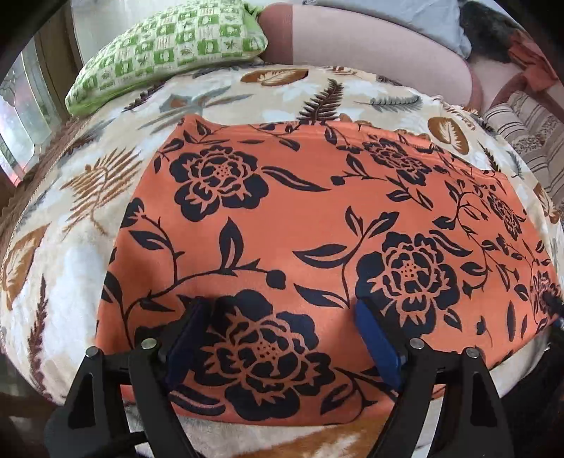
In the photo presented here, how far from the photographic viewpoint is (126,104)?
315mm

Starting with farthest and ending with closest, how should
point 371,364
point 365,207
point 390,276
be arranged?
point 365,207, point 390,276, point 371,364

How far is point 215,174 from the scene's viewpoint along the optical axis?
157 mm

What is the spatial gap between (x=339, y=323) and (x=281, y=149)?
5.96 inches

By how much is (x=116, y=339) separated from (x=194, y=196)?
11.0cm

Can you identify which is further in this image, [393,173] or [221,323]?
[393,173]

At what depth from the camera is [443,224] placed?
0.482ft

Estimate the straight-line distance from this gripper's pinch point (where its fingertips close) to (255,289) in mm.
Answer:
20

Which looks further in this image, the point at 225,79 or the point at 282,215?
the point at 225,79

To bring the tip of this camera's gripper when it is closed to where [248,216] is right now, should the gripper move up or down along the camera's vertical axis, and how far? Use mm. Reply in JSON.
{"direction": "up", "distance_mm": 52}

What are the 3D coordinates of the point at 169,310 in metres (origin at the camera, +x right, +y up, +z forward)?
(-0.065, -0.040, 0.109)

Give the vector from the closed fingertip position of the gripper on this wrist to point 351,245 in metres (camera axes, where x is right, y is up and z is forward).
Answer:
(0.045, 0.033, 0.004)

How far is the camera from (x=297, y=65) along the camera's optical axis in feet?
1.362

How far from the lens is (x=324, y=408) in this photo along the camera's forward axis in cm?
8.6

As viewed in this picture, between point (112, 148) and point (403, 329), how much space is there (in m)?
0.395

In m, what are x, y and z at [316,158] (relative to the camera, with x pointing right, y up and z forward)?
(0.030, 0.074, 0.180)

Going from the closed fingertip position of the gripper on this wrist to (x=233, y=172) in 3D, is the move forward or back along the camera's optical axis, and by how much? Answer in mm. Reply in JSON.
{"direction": "forward", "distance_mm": 29}

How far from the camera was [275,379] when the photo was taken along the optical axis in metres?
0.095

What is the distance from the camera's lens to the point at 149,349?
0.064 m

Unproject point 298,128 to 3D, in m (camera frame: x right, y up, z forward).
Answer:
(0.018, 0.121, 0.209)

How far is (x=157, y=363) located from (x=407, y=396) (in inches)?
3.35

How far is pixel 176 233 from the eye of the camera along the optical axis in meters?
0.130

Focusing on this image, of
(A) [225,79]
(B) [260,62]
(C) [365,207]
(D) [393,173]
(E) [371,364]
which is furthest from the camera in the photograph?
(B) [260,62]

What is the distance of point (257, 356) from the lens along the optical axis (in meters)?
0.101

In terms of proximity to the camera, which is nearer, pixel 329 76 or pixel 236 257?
pixel 236 257

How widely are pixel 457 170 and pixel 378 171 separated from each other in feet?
0.490

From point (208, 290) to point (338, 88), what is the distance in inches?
16.45
